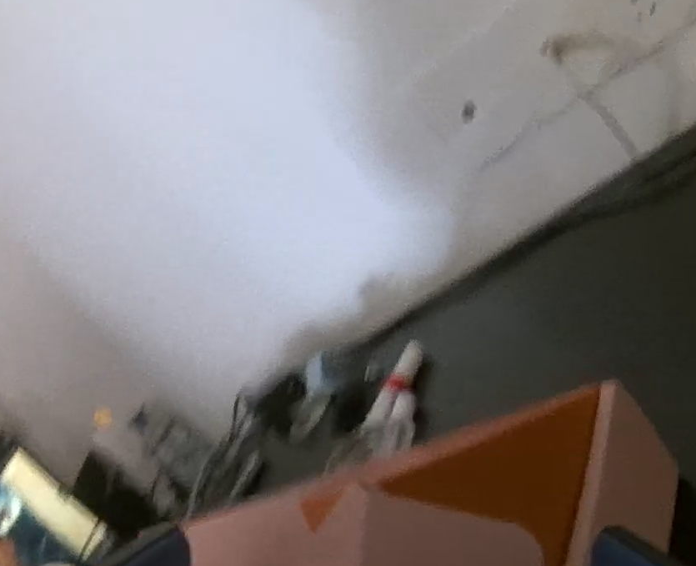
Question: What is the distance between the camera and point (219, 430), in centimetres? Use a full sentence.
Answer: Along the camera's viewing axis, point (219, 430) is 82.2 cm out.

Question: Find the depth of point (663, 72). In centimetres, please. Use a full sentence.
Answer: Point (663, 72) has a depth from the camera of 41.8 cm.

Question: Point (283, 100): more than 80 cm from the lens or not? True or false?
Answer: false

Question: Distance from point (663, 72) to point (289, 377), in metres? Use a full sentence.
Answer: Point (289, 377) and point (663, 72) are 0.457 m apart.

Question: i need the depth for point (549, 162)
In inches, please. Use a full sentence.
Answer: The distance between the lens and point (549, 162) is 19.5 in.

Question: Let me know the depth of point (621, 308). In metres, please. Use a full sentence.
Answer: The estimated depth of point (621, 308) from the camera is 0.324 m.

